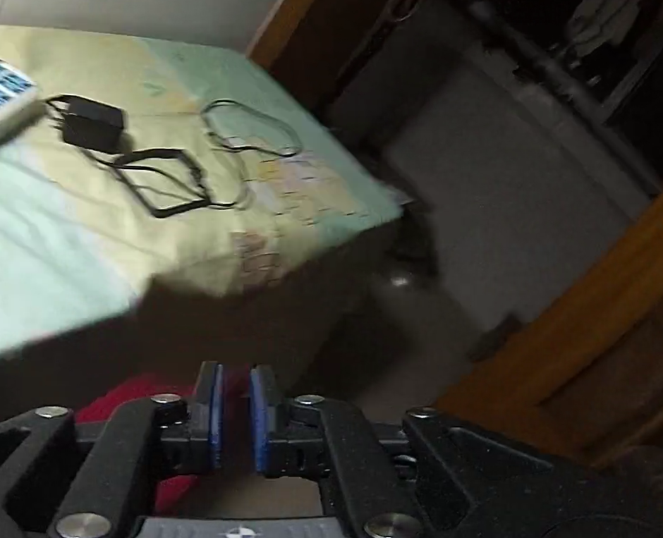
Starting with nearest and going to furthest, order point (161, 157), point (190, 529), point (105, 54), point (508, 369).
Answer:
1. point (190, 529)
2. point (161, 157)
3. point (105, 54)
4. point (508, 369)

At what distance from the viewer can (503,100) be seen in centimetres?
203.7

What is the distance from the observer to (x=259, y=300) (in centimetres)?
66.1

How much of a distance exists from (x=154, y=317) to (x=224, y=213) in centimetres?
17.3

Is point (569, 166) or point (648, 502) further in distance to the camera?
point (569, 166)

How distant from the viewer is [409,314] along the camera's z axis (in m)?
2.143

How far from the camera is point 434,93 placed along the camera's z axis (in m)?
2.156

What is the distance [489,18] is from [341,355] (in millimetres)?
1354

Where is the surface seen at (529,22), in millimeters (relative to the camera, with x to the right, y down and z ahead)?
(775, -896, 1721)

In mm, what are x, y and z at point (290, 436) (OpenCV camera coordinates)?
(-7, 32, 97)

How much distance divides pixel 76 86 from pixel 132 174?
17.4 cm

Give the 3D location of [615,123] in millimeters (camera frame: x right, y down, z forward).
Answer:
(1124, -539, 1773)

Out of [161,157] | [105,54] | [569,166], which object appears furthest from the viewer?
[569,166]

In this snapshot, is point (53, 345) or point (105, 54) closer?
point (53, 345)

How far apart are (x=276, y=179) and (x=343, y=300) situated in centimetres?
34.1

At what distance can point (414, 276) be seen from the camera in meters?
2.368

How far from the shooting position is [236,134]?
0.754 metres

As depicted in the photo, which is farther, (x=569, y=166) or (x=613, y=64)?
(x=569, y=166)

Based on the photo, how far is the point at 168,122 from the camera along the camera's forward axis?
2.148 feet

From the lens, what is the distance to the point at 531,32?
172.9 cm

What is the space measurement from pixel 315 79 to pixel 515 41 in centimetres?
101.5

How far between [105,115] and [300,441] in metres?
0.526

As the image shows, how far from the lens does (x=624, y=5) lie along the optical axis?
1.503 m
